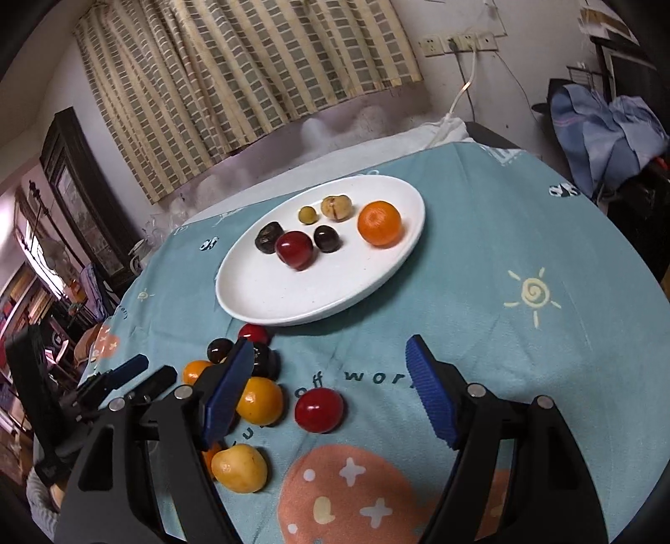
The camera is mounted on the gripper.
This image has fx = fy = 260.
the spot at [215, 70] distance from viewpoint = 64 centimeters.
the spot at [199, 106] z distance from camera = 75 centimeters.
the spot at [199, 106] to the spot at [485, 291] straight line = 108 centimeters.
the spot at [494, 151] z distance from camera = 30 centimeters.
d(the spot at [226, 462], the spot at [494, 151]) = 48 centimeters.
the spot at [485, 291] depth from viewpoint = 16 centimeters.
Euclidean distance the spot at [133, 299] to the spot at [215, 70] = 81 centimeters.
